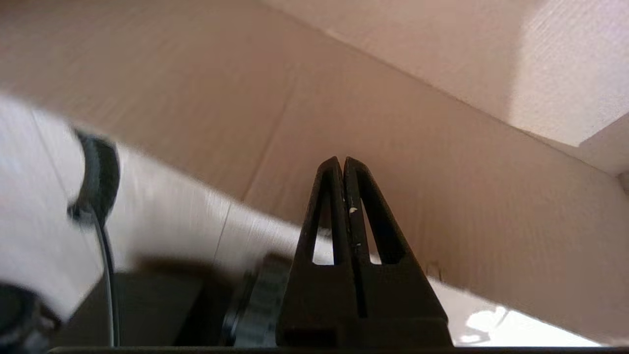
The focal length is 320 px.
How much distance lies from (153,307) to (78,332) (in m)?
0.096

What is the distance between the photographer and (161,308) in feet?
1.271

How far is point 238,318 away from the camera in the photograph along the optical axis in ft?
1.054

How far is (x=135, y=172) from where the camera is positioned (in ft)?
1.090

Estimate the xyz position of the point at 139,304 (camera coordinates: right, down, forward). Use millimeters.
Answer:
(-221, 158, 392)

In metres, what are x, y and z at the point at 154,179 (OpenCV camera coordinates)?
(-0.172, 0.002, 0.334)

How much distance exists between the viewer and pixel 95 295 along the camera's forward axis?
0.418 m

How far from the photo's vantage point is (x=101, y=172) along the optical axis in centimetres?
22.1

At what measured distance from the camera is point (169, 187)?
0.336m

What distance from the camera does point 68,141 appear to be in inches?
12.05

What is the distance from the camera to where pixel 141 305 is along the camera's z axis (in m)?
0.391

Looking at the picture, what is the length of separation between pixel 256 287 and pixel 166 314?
0.136 metres

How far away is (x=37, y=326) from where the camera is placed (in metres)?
0.795

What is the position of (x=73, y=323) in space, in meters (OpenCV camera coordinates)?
(-0.305, 0.183, 0.394)
